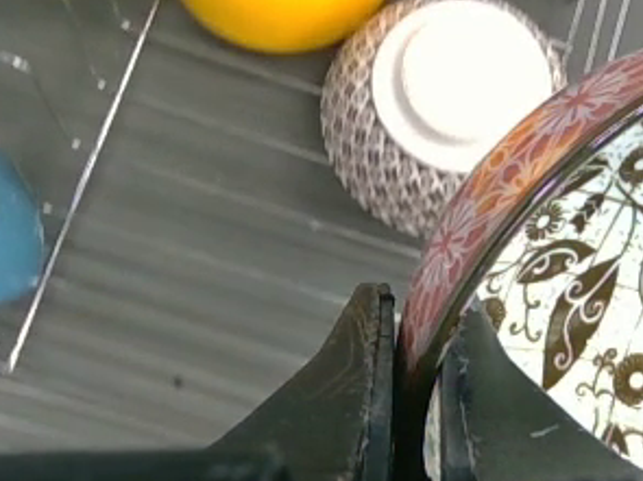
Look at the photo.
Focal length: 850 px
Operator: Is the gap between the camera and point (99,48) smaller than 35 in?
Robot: yes
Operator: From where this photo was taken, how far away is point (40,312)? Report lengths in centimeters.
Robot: Depth: 40.7 cm.
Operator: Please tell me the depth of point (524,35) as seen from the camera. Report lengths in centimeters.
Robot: Maybe 33.8 cm.
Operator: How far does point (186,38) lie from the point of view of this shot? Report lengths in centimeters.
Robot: Point (186,38) sits about 42.1 cm away.
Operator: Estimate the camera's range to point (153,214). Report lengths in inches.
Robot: The depth is 16.2 in.
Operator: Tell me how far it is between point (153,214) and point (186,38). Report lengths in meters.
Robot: I get 0.088 m.
